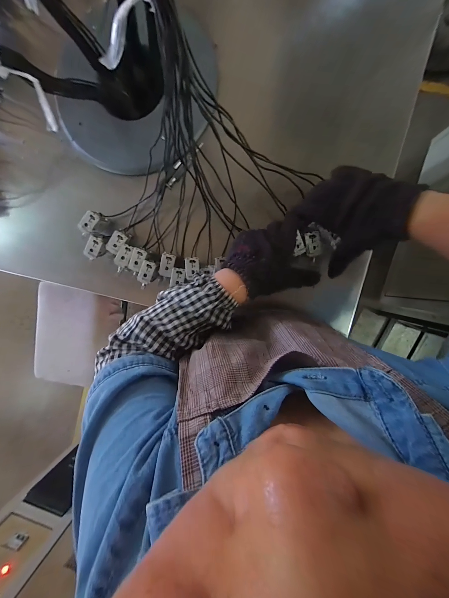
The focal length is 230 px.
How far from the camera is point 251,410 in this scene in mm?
192

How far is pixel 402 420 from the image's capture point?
0.161 meters

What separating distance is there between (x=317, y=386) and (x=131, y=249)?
355 millimetres

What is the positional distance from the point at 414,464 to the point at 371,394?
46mm

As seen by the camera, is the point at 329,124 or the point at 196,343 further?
the point at 329,124

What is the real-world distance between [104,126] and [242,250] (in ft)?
1.274

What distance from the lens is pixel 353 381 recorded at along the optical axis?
19.3 cm

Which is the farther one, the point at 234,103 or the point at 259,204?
the point at 234,103

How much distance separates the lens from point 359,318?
1.321 metres

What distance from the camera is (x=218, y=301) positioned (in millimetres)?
296

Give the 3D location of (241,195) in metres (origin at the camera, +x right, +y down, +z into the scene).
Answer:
(0.033, -0.207, 0.457)

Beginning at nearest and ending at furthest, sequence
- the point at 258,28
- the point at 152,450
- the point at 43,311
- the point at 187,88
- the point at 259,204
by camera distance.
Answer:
the point at 152,450
the point at 187,88
the point at 259,204
the point at 258,28
the point at 43,311

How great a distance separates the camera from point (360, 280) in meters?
0.417

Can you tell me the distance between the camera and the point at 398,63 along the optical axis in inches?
15.85

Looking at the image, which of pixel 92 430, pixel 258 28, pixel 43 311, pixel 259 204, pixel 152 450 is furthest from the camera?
pixel 43 311

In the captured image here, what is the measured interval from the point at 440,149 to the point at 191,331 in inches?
55.85

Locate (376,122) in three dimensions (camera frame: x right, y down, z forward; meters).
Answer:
(0.278, -0.322, 0.419)

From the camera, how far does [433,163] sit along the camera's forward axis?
1033mm

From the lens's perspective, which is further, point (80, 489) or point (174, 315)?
point (174, 315)

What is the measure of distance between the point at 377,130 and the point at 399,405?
0.484m

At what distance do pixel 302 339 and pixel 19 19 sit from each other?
862 mm

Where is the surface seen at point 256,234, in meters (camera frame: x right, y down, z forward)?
(0.046, -0.093, 0.330)

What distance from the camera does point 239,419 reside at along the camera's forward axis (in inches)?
7.54
